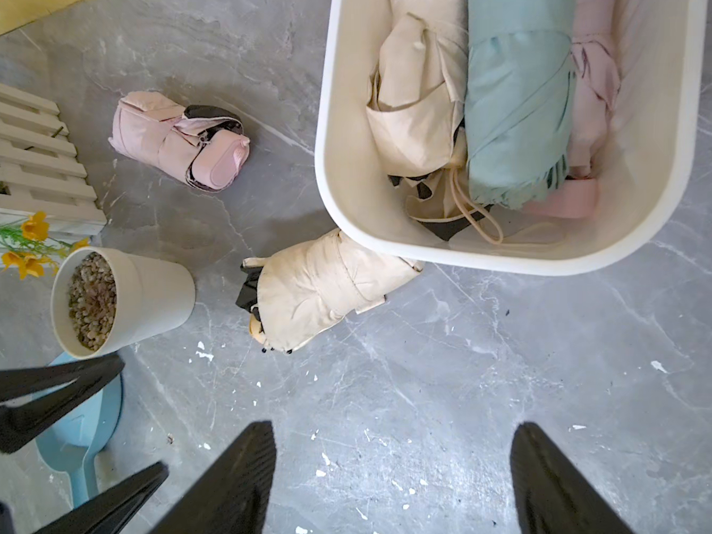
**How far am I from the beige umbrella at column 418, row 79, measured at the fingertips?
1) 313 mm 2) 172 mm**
2

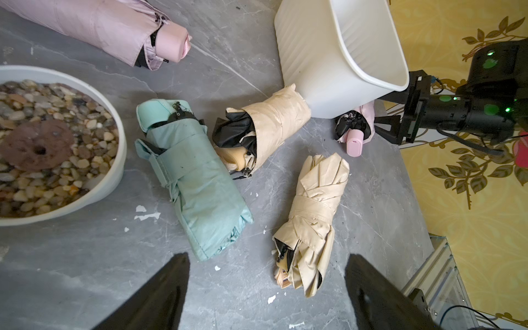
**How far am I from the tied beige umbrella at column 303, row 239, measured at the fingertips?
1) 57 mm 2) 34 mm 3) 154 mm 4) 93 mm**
3

